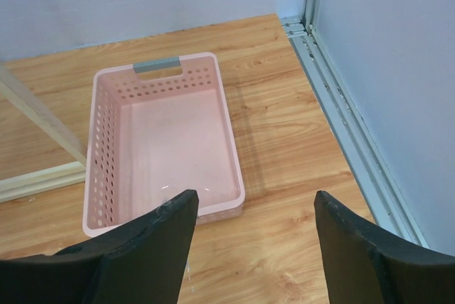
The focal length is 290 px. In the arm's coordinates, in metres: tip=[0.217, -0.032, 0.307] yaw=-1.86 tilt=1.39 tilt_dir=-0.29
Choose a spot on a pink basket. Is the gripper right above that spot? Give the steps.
Pink basket: pixel (162, 147)
Going straight down, the gripper lands at: (264, 279)
Error right in the image ≈ -0.183 m
Error up in the image ≈ 0.215 m
Image right, in the arm's axes = (cos(yaw), sin(yaw)) = (cos(-1.86), sin(-1.86)) = (-0.285, -0.958)
Image up, in the arm's axes = (-sin(yaw), cos(yaw)) = (0.958, -0.285)
Move = error right × image right + error up × image up = -0.183 × (-0.285, -0.958) + 0.215 × (0.958, -0.285) = (0.258, 0.114) m
Goal = tip + move = (0.217, -0.032) + (0.258, 0.114) = (0.475, 0.082) m
Length of the move = √(0.258² + 0.114²) = 0.282 m
Lined up (within 0.02 m)? 0.282 ≥ 0.02, so no
